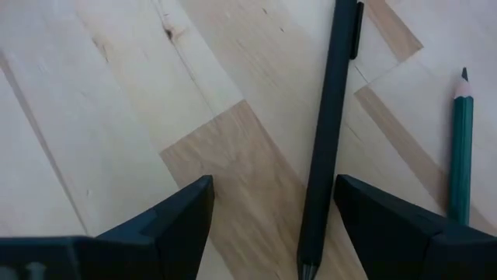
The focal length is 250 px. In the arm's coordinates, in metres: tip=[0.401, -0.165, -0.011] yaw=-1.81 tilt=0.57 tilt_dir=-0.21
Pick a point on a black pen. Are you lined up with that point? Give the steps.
Black pen: at (326, 140)
Where the gripper would land: (274, 186)
Offset right in the image ≈ 0.020 m
Offset up in the image ≈ 0.017 m
Image right, in the arm's axes = (cos(yaw), sin(yaw)) = (cos(-1.81), sin(-1.81)) = (-0.237, -0.972)
Image up, in the arm's axes = (-sin(yaw), cos(yaw)) = (0.972, -0.237)
Move = offset right * image right + offset up * image up = 0.020 * (-0.237, -0.972) + 0.017 * (0.972, -0.237) = (0.012, -0.023) m
Target = tip + move = (0.401, -0.165) + (0.012, -0.023) = (0.413, -0.188) m
Length of the move = sqrt(0.012^2 + (-0.023)^2) = 0.026 m
Lined up (within 0.02 m)? 0.026 >= 0.02, so no
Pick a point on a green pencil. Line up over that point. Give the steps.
Green pencil: at (462, 148)
Where the gripper would land: (274, 186)
Offset right in the image ≈ 0.076 m
Offset up in the image ≈ 0.014 m
Image right, in the arm's axes = (cos(yaw), sin(yaw)) = (cos(-1.81), sin(-1.81)) = (-0.237, -0.972)
Image up, in the arm's axes = (-sin(yaw), cos(yaw)) = (0.972, -0.237)
Move = offset right * image right + offset up * image up = 0.076 * (-0.237, -0.972) + 0.014 * (0.972, -0.237) = (-0.004, -0.077) m
Target = tip + move = (0.401, -0.165) + (-0.004, -0.077) = (0.397, -0.242) m
Length of the move = sqrt((-0.004)^2 + (-0.077)^2) = 0.077 m
Lined up to begin with (within 0.02 m)? 0.077 >= 0.02, so no
